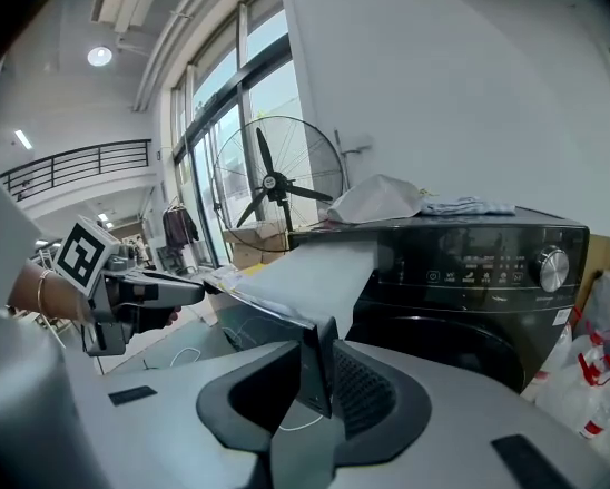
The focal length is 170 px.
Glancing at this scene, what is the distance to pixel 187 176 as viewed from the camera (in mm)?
2818

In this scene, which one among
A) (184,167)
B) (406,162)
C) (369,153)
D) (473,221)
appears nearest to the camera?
(473,221)

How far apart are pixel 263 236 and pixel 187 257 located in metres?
2.875

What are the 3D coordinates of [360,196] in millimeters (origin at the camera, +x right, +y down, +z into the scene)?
(101, -91, 301)

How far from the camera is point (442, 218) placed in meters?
0.231

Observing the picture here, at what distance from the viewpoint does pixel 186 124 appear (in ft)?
7.851

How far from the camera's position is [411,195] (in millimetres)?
301

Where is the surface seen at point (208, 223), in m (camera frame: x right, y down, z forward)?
(-1.644, -0.378, 2.714)

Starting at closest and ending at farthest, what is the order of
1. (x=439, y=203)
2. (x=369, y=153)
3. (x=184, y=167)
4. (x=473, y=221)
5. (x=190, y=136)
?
(x=473, y=221)
(x=439, y=203)
(x=369, y=153)
(x=190, y=136)
(x=184, y=167)

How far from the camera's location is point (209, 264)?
3.111 meters

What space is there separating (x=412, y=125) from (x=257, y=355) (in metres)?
1.083

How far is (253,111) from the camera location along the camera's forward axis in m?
1.611

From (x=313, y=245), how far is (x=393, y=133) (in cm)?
85.7

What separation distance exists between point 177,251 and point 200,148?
2016 millimetres

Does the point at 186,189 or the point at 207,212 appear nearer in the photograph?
the point at 207,212

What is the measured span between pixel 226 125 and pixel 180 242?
205.7 centimetres

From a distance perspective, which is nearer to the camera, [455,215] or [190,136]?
[455,215]

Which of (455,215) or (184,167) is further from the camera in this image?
(184,167)

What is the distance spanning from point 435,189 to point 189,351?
2031mm

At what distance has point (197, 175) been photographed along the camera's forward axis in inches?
100.85

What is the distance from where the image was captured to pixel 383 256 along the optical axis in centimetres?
25.4

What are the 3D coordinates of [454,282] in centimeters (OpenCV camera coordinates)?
(22.0, 5.2, 19.0)

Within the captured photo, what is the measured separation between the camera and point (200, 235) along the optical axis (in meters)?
2.972
